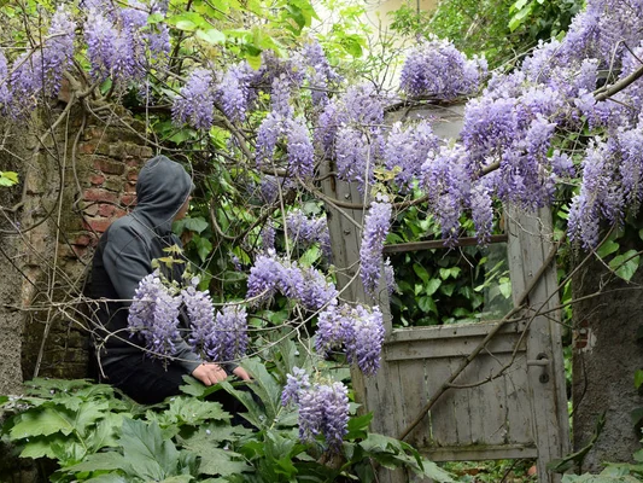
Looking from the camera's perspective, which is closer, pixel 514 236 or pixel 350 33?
pixel 514 236

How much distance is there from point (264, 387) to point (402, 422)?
3.37 feet

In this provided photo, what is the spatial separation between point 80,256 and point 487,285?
2172mm

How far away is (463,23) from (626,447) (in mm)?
3483

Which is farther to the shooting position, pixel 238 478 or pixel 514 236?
pixel 514 236

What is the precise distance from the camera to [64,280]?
14.4ft

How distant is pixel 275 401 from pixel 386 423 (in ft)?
3.13

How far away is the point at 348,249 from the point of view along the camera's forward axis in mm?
4675

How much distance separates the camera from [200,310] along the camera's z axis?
3524 mm

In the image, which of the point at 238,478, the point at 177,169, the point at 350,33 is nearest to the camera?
the point at 238,478

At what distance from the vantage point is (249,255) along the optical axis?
507 cm

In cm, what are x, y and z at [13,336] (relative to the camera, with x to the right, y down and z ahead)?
(-128, 39, 390)

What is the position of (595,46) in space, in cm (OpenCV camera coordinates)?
(114, -81, 388)

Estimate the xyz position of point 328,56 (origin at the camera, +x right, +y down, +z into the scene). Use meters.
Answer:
(0.04, -1.14, 5.77)

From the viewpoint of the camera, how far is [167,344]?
3.53 m

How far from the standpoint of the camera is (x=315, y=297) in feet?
11.6

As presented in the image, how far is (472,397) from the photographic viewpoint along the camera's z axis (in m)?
4.59

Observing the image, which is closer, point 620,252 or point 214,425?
point 214,425

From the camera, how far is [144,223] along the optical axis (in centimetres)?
402

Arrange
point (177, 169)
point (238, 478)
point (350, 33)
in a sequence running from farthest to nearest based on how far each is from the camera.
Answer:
point (350, 33) → point (177, 169) → point (238, 478)

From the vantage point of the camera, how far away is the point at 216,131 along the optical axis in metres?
4.96

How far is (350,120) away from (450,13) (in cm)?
312

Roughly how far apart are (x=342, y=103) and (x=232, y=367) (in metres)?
1.26
